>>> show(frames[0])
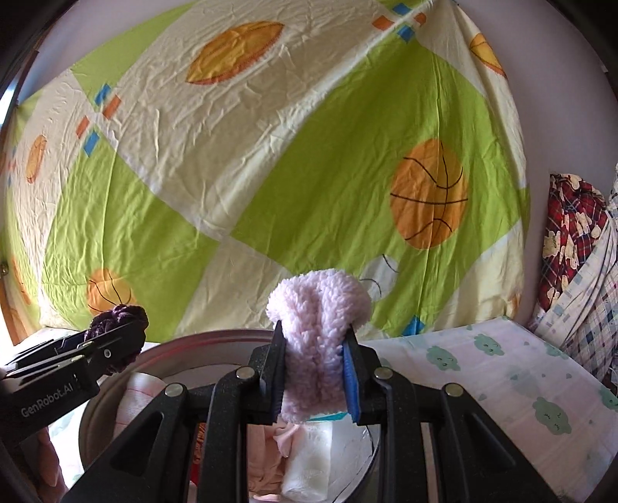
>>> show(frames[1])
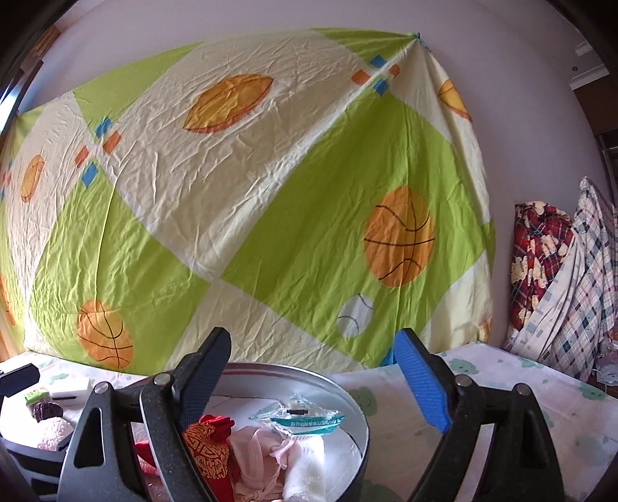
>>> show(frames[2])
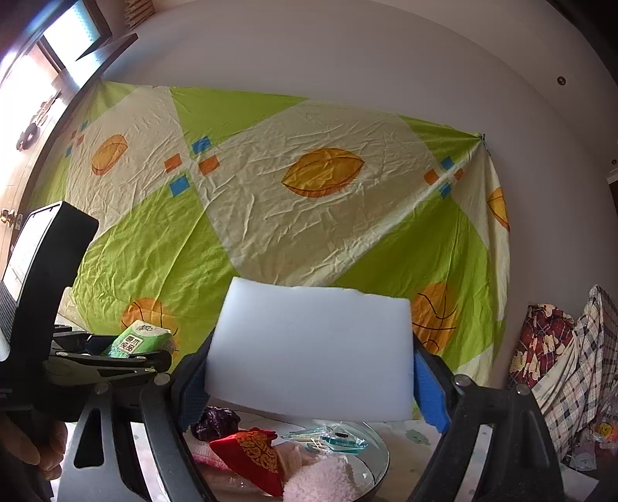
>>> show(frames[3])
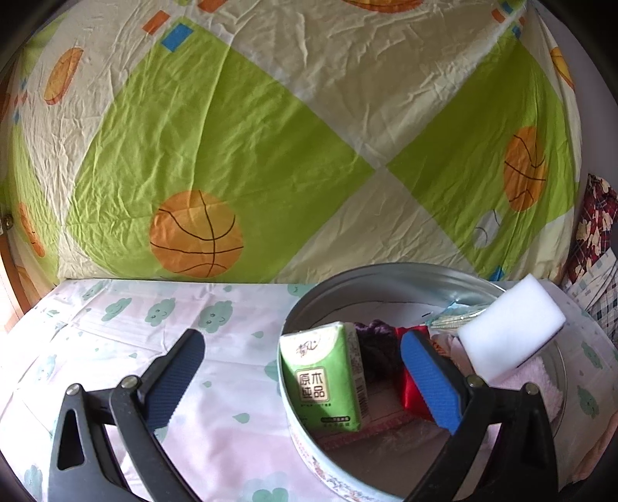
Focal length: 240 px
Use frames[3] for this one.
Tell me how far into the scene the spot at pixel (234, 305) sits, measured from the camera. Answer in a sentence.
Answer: Seen from the camera, the spot at pixel (234, 305) lies at a depth of 31.9 centimeters.
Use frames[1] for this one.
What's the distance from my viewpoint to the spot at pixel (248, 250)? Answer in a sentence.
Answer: The spot at pixel (248, 250) is at a depth of 33.7 centimeters.
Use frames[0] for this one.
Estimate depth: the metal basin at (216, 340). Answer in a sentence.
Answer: The camera is separated from the metal basin at (216, 340) by 28.1 centimeters.
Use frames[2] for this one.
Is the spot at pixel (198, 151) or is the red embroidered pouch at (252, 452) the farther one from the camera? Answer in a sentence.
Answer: Comparing the red embroidered pouch at (252, 452) and the spot at pixel (198, 151), the more distant object is the spot at pixel (198, 151).
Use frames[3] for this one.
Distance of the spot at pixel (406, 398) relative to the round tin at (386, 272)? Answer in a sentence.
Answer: The Euclidean distance from the round tin at (386, 272) to the spot at pixel (406, 398) measures 17.1 centimeters.
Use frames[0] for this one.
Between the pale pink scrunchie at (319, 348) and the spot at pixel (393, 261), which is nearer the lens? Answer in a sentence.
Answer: Weighing the spot at pixel (393, 261) against the pale pink scrunchie at (319, 348) for camera distance, the nearer is the pale pink scrunchie at (319, 348).
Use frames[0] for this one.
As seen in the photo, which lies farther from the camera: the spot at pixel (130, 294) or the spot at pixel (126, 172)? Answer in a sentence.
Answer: Between the spot at pixel (130, 294) and the spot at pixel (126, 172), the one lying at greater depth is the spot at pixel (130, 294).
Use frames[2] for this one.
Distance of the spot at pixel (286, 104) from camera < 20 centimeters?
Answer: No
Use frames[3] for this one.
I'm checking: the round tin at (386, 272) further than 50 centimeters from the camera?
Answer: No
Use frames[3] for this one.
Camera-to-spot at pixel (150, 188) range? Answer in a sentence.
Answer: The distance between the camera and the spot at pixel (150, 188) comes out to 25.9 centimeters.
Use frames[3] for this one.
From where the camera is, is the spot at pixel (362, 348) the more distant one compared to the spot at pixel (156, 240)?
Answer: No
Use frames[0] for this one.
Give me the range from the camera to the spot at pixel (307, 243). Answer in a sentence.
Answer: The distance from the camera to the spot at pixel (307, 243) is 33.0 centimeters.
